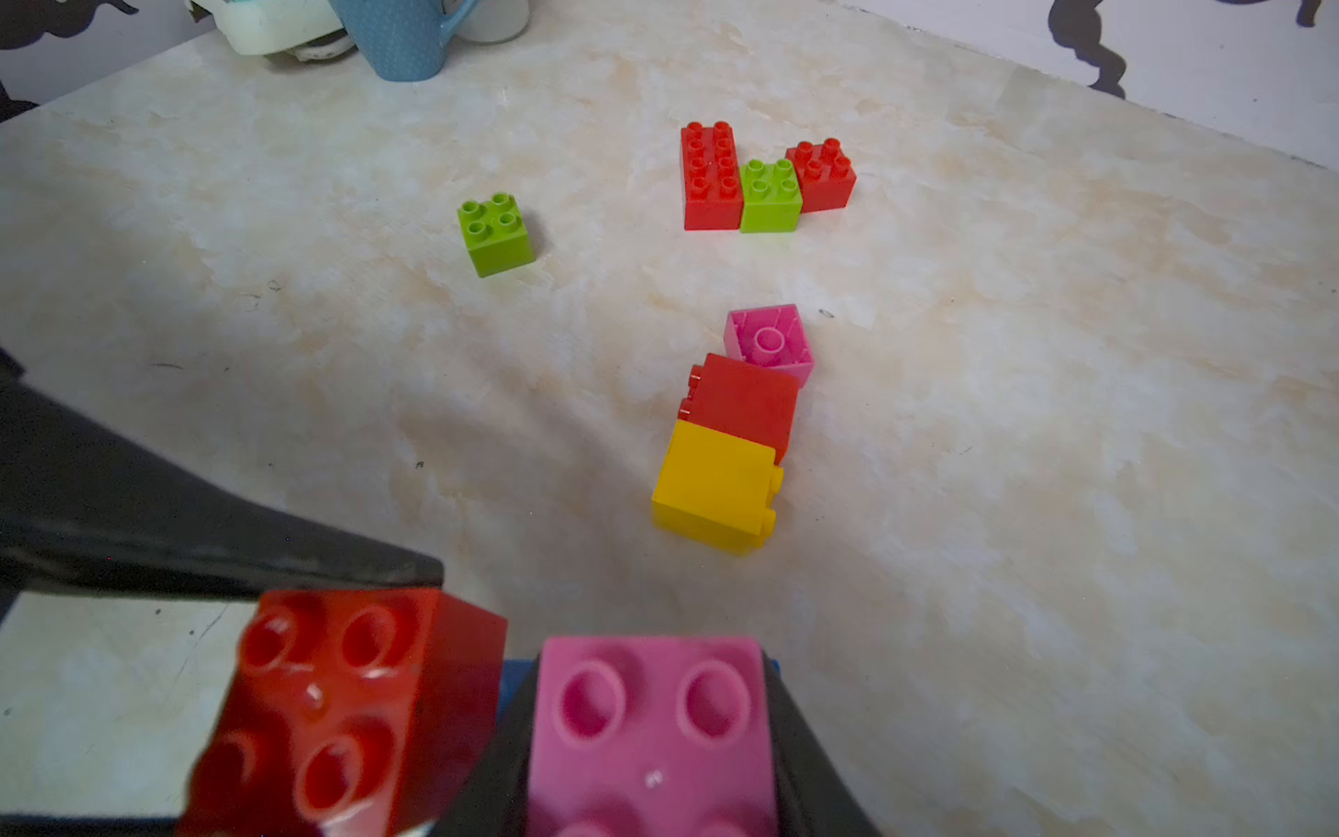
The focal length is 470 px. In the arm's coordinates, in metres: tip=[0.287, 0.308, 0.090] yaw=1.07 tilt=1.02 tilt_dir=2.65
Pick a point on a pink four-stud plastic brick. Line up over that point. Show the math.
Pink four-stud plastic brick: pixel (653, 752)
Going straight down, the gripper lands at: (655, 670)
Offset right in the image ≈ 0.000 m
Offset up in the image ≈ -0.011 m
Image right, in the arm's axes = (cos(yaw), sin(yaw)) = (cos(1.07), sin(1.07)) = (0.480, 0.877)
Image up, in the arm's axes = (-sin(yaw), cos(yaw)) = (-0.877, 0.480)
Move = offset right × image right + offset up × image up = 0.000 × (0.480, 0.877) + (-0.011) × (-0.877, 0.480) = (0.010, -0.005) m
Goal = tip + move = (0.287, 0.308) + (0.010, -0.005) = (0.297, 0.303) m
Distance to move = √(0.010² + (-0.005)²) = 0.011 m
Lined up before moving (within 0.02 m)? 0.011 < 0.02, so yes
